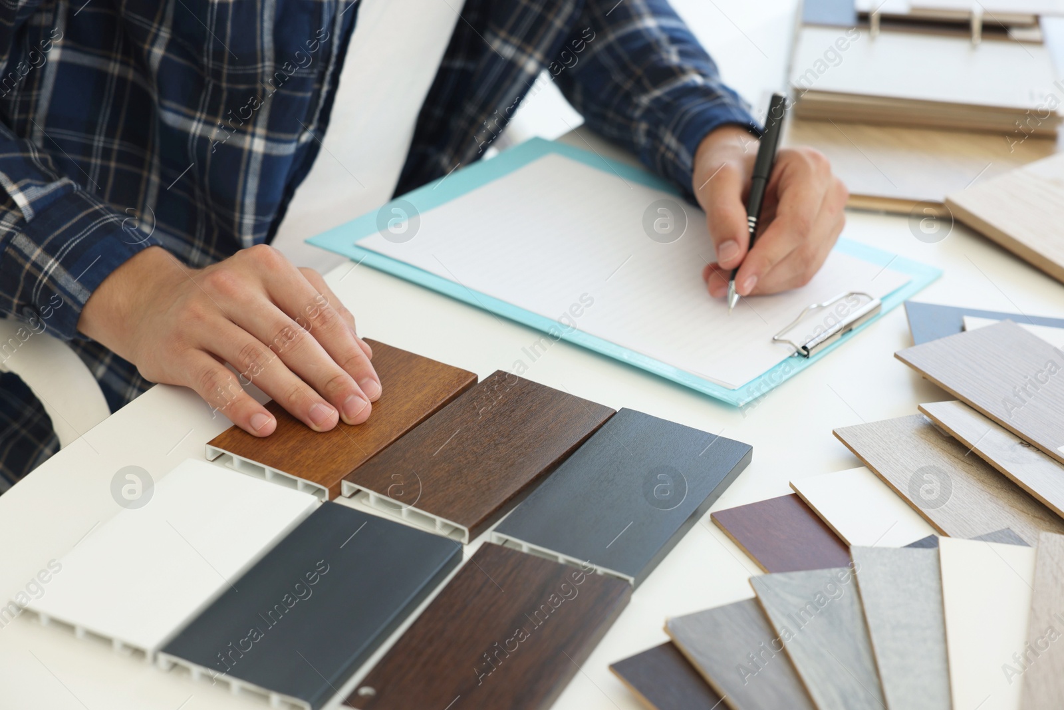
Pick the farther one: the metal binder clip on clipboard or the dark brown wood sample at (479, 452).

I'd go with the metal binder clip on clipboard.

Which lies at a shorter distance from the camera: the white pvc profile sample at (167, 557) or the black pen?

That would be the white pvc profile sample.

How long would a straight line from the dark brown wood sample at (479, 452) to the black pen at (760, 177) be (metres)? A rough figure will do.

Approximately 0.26 meters.

Q: distance between the metal binder clip on clipboard at (829, 323) and the white pvc profile sample at (167, 557) (metres)? A rough figure will do.

My estimate is 0.35 meters.

